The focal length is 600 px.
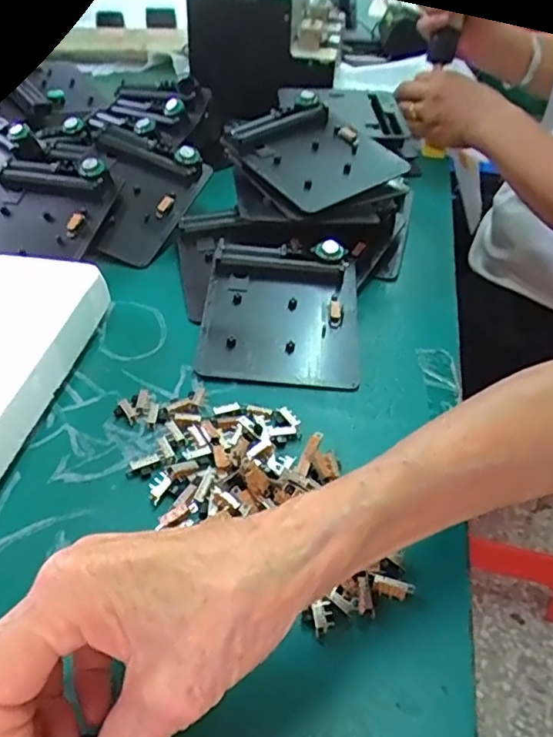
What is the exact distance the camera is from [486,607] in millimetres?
1111

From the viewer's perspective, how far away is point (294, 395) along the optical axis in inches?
15.33

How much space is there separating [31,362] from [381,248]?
0.993ft

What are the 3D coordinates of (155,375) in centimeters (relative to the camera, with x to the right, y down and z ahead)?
(-8.0, 0.5, 40.1)

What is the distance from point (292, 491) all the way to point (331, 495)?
96 millimetres

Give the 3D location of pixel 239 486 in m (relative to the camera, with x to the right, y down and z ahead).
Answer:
(-0.019, 0.063, 0.320)

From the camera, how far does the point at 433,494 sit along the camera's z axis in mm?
247

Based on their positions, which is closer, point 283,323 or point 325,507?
point 325,507

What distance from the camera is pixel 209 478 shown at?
1.075ft

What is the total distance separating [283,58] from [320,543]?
68.9cm

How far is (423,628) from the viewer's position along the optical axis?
0.28 m

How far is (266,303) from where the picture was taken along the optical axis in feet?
1.47

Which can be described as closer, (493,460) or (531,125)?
(493,460)

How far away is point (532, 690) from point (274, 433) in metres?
0.92

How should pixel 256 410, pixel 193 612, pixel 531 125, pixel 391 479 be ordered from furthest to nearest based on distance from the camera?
pixel 531 125 → pixel 256 410 → pixel 391 479 → pixel 193 612

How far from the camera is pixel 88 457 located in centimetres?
34.5

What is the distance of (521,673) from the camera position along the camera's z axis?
103.4cm

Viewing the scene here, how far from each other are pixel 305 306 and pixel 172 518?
20.0 centimetres

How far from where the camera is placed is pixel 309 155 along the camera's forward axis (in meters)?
0.52

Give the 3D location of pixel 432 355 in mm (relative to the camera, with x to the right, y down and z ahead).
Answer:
(113, -9, 435)

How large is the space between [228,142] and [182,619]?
44.1cm

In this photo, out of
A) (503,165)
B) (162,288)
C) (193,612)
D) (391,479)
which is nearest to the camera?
(193,612)
